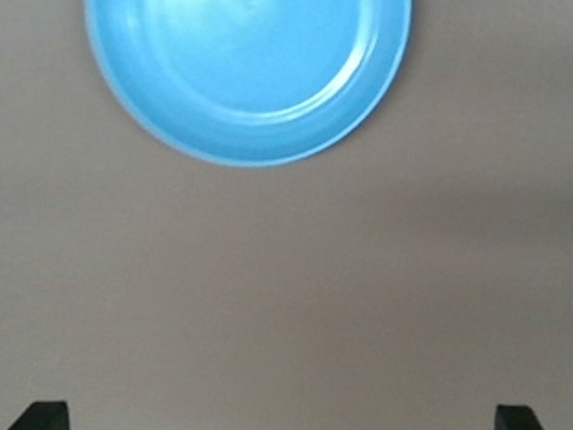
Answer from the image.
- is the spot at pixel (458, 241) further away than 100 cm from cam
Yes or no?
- No.
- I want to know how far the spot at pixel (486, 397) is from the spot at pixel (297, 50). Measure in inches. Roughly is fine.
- They're about 11 in apart.
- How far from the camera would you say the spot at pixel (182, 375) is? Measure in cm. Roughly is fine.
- The spot at pixel (182, 375) sits about 54 cm away.
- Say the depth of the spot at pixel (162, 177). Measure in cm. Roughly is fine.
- It's 50 cm away.
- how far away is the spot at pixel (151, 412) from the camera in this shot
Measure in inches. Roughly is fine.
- It's roughly 22 in from the lens.
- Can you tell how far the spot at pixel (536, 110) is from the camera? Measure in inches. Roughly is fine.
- It's about 18 in away.
